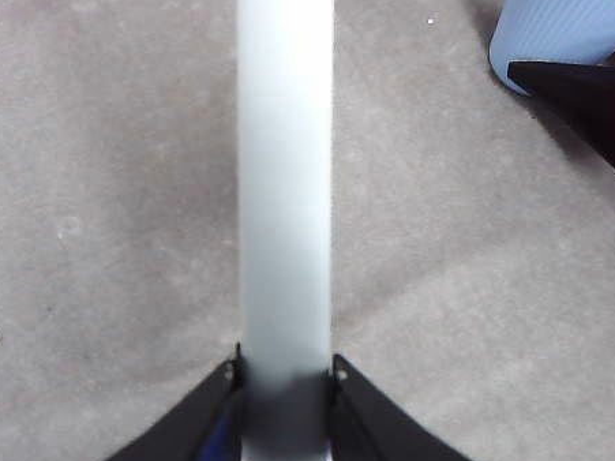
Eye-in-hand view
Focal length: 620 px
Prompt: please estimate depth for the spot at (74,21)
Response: 38.1 centimeters

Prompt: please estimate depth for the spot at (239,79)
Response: 11.2 centimeters

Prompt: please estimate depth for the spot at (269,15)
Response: 10.7 centimeters

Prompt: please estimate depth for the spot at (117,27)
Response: 38.2 centimeters

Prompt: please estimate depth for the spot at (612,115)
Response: 33.5 centimeters

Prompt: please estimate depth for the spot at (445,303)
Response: 34.0 centimeters

